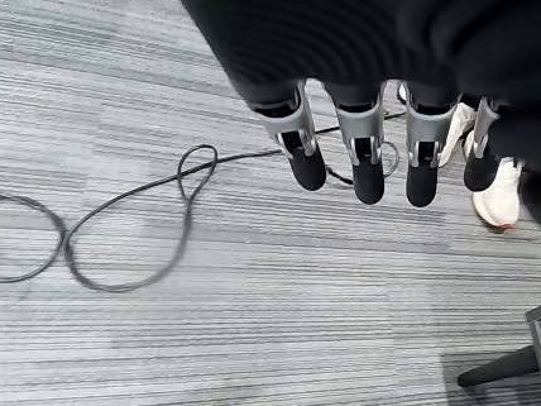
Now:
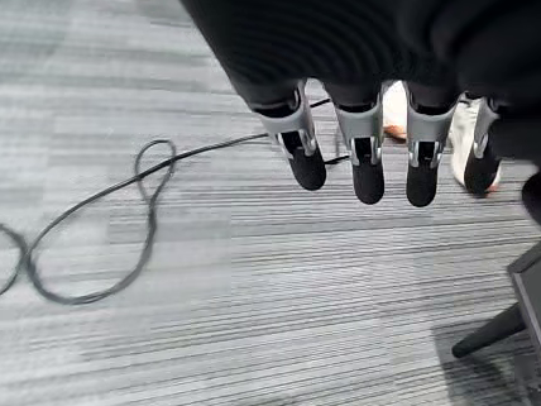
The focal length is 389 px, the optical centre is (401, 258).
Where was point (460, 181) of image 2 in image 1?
[480, 214]
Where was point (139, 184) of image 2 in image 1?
[179, 182]
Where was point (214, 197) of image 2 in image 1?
[248, 203]
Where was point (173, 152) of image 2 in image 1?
[215, 156]
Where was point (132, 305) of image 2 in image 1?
[161, 299]
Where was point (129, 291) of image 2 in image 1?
[160, 285]
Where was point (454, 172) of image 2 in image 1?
[476, 207]
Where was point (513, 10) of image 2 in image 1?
on the gripper
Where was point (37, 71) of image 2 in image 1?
[92, 59]
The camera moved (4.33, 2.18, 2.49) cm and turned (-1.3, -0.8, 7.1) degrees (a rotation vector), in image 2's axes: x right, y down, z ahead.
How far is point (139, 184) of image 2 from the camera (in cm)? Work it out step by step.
In image 1: (179, 182)
Lens distortion: small
Corrected for the turn = (179, 182) rotated by (1.3, 0.8, -7.1) degrees = (177, 201)
Parallax in x = 177 - 139 = 38 px
Pixels from centre = 177 - 401 = -224 px
Depth = (focal length * move right - pixels from centre * move ahead) / parallax = (389 * 4.33 - (-224) * 2.49) / 38 = (1684.37 - (-557.76)) / 38 = 2242.13 / 38 = 59.0 cm
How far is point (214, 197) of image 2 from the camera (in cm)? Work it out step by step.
In image 1: (248, 203)
Lens distortion: small
Corrected for the turn = (248, 203) rotated by (1.3, 0.8, -7.1) degrees = (248, 213)
Parallax in x = 248 - 214 = 34 px
Pixels from centre = 248 - 401 = -153 px
Depth = (focal length * move right - pixels from centre * move ahead) / parallax = (389 * 4.33 - (-153) * 2.49) / 34 = (1684.37 - (-380.97)) / 34 = 2065.34 / 34 = 60.7 cm
